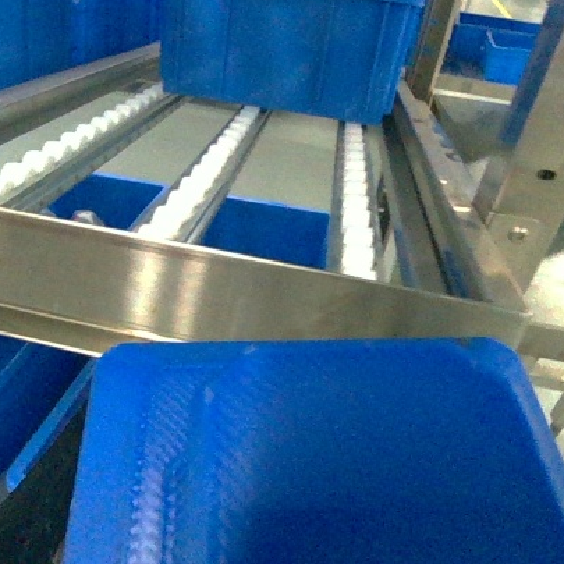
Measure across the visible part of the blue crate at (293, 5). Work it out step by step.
True size ≈ 32.4 cm
Opposite edges: (166, 2), (419, 9)
Size in the image = √((419 − 166)² + (9 − 2)²) = 253 px
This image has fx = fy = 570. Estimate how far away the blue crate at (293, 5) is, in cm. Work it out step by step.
Depth = focal length × true size / size in the image = 570 × 32.4 / 253 = 73.0 cm
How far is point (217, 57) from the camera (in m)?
0.77
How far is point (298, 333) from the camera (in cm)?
33.9
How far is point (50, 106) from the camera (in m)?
0.68
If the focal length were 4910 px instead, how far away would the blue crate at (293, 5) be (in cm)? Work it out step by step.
Depth = focal length × true size / size in the image = 4910 × 32.4 / 253 = 628.8 cm
